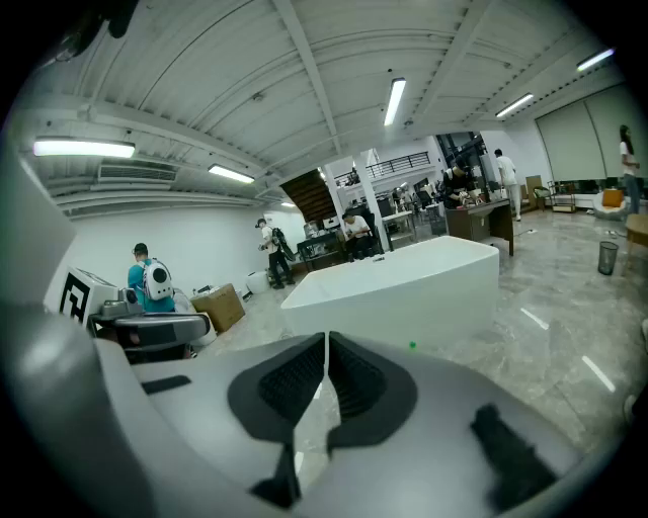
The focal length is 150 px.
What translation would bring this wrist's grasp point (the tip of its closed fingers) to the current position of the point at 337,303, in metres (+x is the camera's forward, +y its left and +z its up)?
(0.759, -0.069, -0.205)

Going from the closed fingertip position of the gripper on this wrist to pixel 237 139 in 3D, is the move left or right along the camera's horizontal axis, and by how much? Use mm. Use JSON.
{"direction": "left", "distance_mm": 1492}

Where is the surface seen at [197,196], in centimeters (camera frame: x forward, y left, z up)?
(261.8, 280.3, 134.7)

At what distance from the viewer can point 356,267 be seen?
4.281 ft

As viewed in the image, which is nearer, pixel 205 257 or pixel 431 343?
pixel 431 343

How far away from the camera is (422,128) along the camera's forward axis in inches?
112.20

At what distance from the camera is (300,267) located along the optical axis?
13.820 feet

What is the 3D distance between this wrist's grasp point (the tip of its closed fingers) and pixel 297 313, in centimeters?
90.9

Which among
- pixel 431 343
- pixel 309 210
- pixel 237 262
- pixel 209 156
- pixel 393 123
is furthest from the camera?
pixel 309 210

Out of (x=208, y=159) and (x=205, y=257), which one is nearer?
(x=208, y=159)

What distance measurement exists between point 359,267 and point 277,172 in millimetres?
3665

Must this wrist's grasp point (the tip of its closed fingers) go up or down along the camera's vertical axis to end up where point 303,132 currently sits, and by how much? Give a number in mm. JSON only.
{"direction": "up", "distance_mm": 2490}

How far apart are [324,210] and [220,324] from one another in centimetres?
451.7

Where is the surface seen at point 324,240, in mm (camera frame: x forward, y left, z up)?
(3650, 57, 441)

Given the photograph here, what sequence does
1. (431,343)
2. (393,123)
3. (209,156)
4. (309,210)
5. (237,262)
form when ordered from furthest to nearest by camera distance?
(309,210) → (237,262) → (393,123) → (209,156) → (431,343)

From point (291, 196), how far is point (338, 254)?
2623mm

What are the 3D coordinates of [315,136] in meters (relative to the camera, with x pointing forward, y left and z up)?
(2.695, 0.240, 2.563)

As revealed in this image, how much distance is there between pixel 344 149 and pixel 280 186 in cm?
222.3

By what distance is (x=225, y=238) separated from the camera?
3.624 meters

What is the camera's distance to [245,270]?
13.256 ft

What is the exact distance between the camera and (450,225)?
168.9cm

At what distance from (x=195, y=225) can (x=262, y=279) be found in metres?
2.100

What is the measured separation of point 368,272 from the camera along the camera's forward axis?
3.605 ft

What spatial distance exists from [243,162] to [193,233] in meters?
1.913

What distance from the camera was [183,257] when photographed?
2.477 meters

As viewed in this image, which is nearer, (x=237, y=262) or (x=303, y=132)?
(x=303, y=132)

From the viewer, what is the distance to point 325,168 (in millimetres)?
4095
